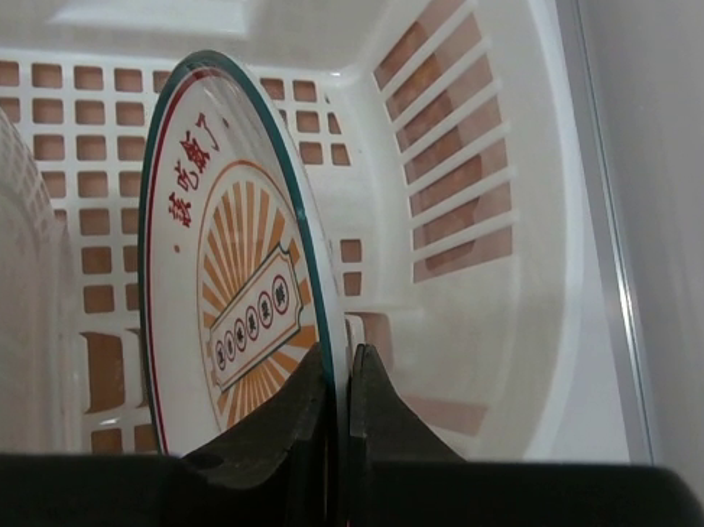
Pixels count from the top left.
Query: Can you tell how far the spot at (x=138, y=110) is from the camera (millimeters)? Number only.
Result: 343
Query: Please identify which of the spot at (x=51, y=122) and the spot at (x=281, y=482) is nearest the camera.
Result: spot at (x=281, y=482)
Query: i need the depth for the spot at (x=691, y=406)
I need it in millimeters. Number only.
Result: 451
